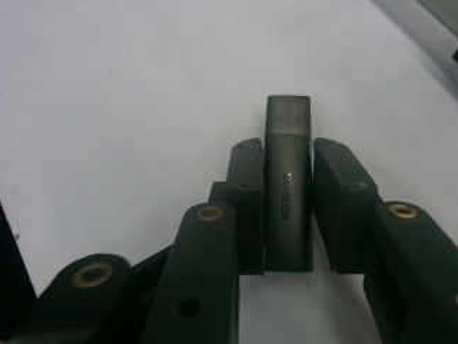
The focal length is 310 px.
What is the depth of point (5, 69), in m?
0.152
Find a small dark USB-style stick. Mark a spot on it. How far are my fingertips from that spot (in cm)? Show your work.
Where the fingertips would meet: pixel (290, 190), depth ~ 11.2 cm
Small dark USB-style stick: pixel (288, 175), depth ~ 9.8 cm
Forward = object depth - fingertip depth = 9.8 - 11.2 = -1.4 cm
Right of the fingertips ~ -0.2 cm
Down from the fingertips ~ -0.5 cm
Straight-line distance = sqrt(forward**2 + right**2 + down**2) = sqrt((-1.4)**2 + (-0.2)**2 + (-0.5)**2) = 1.5 cm
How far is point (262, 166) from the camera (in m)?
0.092
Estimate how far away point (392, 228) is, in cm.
6.7
